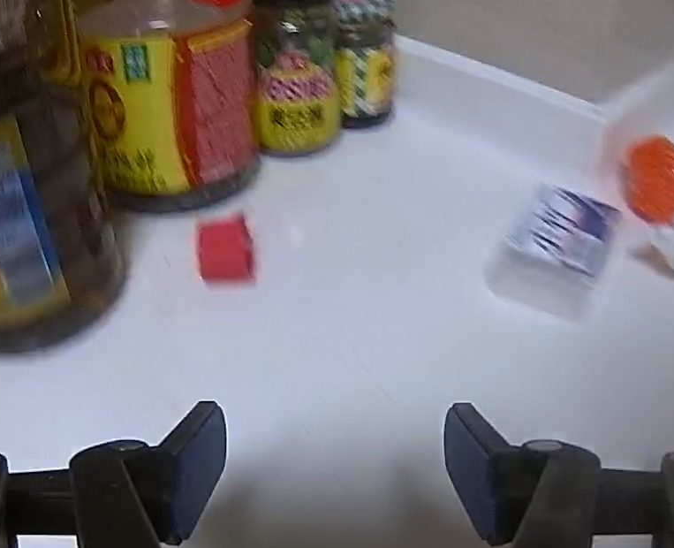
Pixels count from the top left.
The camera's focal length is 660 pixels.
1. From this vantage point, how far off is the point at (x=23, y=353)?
31.2 cm
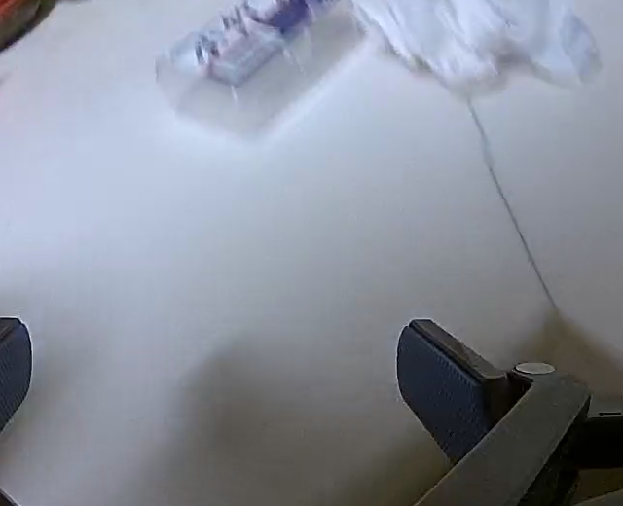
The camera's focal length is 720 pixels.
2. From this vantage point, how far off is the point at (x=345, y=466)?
20.0 cm
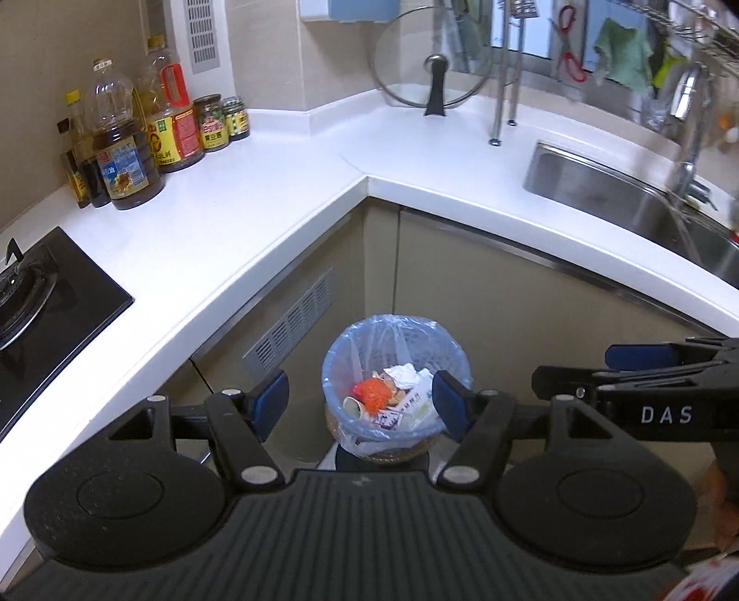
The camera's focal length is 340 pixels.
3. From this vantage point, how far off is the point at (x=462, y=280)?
58.3 cm
